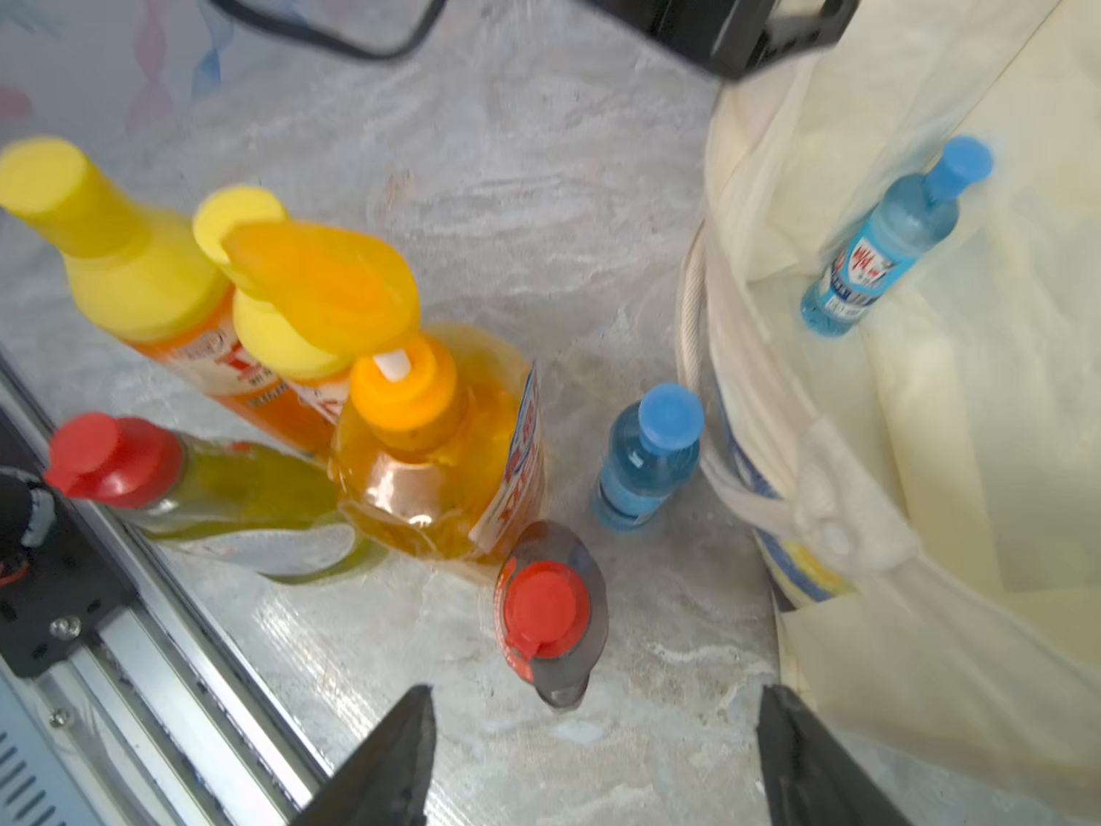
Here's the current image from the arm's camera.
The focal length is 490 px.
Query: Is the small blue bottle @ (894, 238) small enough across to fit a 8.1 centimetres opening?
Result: yes
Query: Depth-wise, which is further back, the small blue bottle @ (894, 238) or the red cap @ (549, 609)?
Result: the small blue bottle
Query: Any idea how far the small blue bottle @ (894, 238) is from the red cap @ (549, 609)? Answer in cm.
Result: 33.4 centimetres
